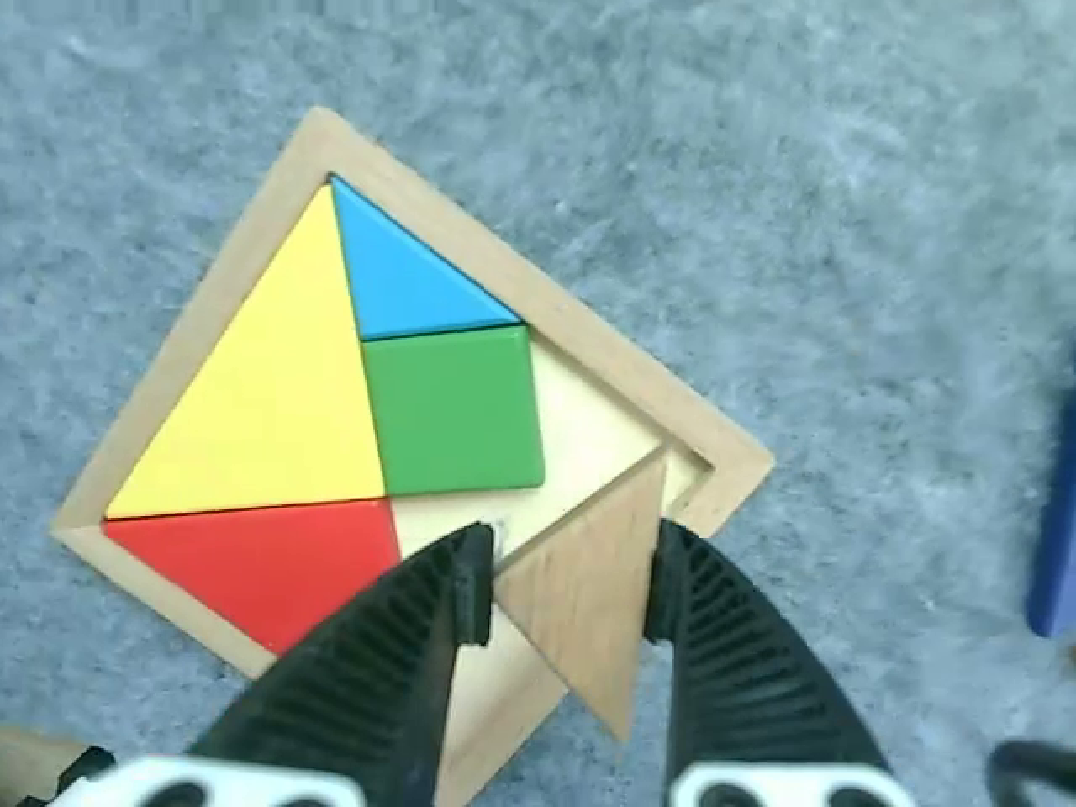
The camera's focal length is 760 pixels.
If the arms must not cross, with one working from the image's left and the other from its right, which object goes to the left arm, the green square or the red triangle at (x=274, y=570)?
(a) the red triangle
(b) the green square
(a)
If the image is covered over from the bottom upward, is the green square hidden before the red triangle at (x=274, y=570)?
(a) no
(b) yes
(a)
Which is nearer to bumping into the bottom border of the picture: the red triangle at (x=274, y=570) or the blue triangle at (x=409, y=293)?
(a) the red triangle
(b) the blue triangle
(a)
